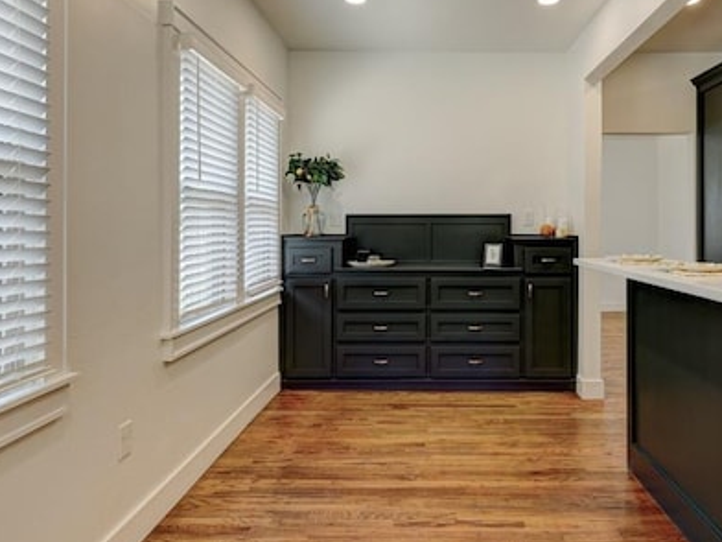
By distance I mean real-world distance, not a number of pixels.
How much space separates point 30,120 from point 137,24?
756mm

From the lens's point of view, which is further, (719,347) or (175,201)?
(175,201)

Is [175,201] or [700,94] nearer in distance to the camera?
[175,201]

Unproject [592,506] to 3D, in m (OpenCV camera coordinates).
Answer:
(1.06, 1.06, 2.43)

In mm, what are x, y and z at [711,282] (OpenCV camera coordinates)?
(1209, 43, 1732)

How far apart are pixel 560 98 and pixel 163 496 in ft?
12.7

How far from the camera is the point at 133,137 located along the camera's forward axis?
2.21 m

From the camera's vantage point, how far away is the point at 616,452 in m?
2.97

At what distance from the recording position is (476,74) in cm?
435

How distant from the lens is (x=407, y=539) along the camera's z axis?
2274 mm

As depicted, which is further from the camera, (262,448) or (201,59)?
(262,448)

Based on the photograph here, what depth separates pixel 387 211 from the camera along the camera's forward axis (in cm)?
458

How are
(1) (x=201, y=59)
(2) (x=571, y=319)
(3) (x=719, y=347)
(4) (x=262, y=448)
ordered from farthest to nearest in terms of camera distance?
(2) (x=571, y=319)
(4) (x=262, y=448)
(1) (x=201, y=59)
(3) (x=719, y=347)

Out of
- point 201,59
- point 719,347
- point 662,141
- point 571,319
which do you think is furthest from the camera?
point 662,141

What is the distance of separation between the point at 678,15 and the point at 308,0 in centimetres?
260

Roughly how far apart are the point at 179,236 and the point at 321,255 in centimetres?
170

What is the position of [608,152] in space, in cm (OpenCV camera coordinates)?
(364, -174, 743)

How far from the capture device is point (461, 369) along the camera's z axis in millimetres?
4132

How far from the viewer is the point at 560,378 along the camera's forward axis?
4.05 metres

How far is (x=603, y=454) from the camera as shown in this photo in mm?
2951

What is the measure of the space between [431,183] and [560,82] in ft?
4.52

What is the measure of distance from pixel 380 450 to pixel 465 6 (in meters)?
2.81

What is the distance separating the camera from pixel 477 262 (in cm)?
447
